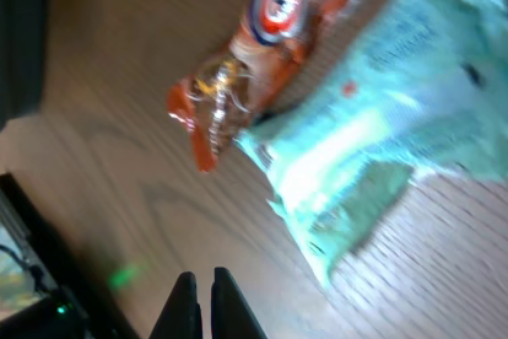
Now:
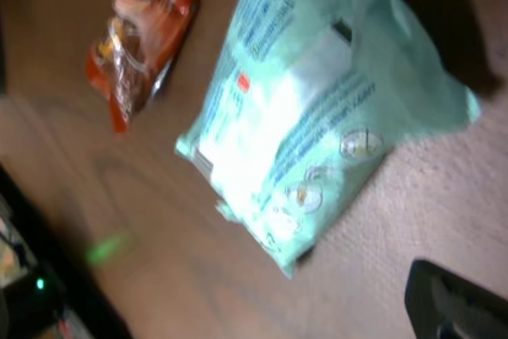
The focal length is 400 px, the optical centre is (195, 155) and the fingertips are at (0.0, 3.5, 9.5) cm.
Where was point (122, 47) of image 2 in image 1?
[229, 88]
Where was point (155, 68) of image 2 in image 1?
[257, 110]
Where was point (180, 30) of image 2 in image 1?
[291, 76]
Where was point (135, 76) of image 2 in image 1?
[235, 116]
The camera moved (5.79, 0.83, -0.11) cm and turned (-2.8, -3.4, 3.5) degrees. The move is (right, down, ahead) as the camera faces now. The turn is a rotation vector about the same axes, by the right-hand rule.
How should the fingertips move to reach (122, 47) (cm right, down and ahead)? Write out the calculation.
Match in image 1: (229, 88)
Lens distortion: small
Corrected for the turn = (229, 88) rotated by (2.8, 3.4, -3.5) degrees = (249, 64)
Disparity in x = 249 - 122 = 127 px
Pixels from centre = 249 - 195 = 54 px
Depth = (focal length * move right - pixels from centre * move ahead) / disparity = (400 * 5.79 - 54 * (-0.11)) / 127 = (2316 - (-5.94)) / 127 = 2321.94 / 127 = 18.3 cm
Right of the camera = (x - centre x) * depth / focal length = (122 - 195) * 18.3 / 400 = -3.3 cm
Down from the camera = (y - centre y) * depth / focal length = (47 - 155) * 18.3 / 400 = -4.9 cm
From the fingertips = (right, down, depth) - fingertips = (-3.3, -4.9, 18.3) - (0.0, 3.5, 9.5) = (-3.3, -8.4, 8.8) cm
Between the fingers? no
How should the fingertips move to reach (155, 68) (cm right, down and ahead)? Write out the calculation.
Match in image 1: (257, 110)
Lens distortion: small
Corrected for the turn = (257, 110) rotated by (2.8, 3.4, -3.5) degrees = (279, 85)
Disparity in x = 279 - 155 = 124 px
Pixels from centre = 279 - 195 = 84 px
Depth = (focal length * move right - pixels from centre * move ahead) / disparity = (400 * 5.79 - 84 * (-0.11)) / 124 = (2316 - (-9.24)) / 124 = 2325.24 / 124 = 18.8 cm
Right of the camera = (x - centre x) * depth / focal length = (155 - 195) * 18.8 / 400 = -1.9 cm
Down from the camera = (y - centre y) * depth / focal length = (68 - 155) * 18.8 / 400 = -4.1 cm
From the fingertips = (right, down, depth) - fingertips = (-1.9, -4.1, 18.8) - (0.0, 3.5, 9.5) = (-1.9, -7.6, 9.3) cm
Between the fingers? no
